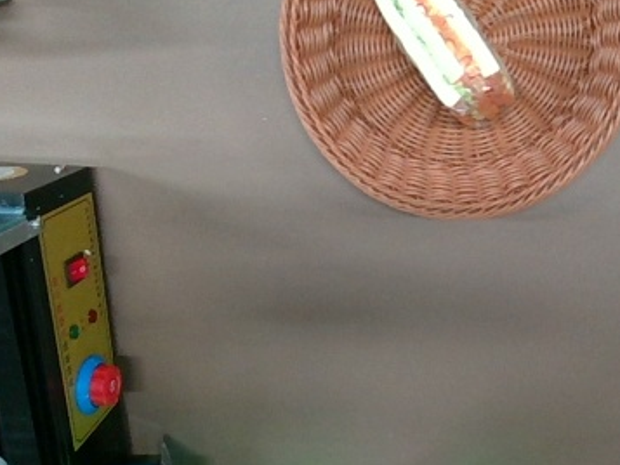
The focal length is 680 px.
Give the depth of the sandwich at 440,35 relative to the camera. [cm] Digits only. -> 50.0
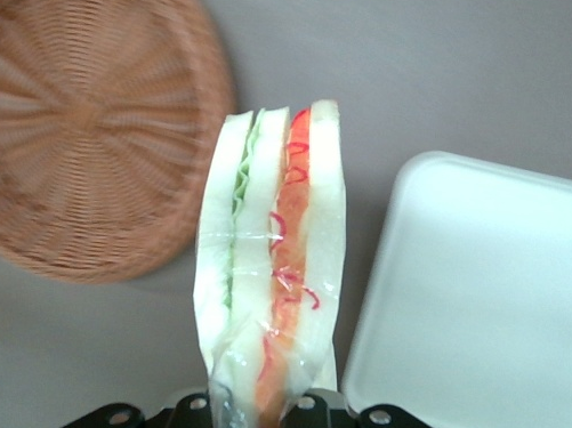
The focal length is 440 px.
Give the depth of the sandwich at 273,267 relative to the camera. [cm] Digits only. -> 13.7
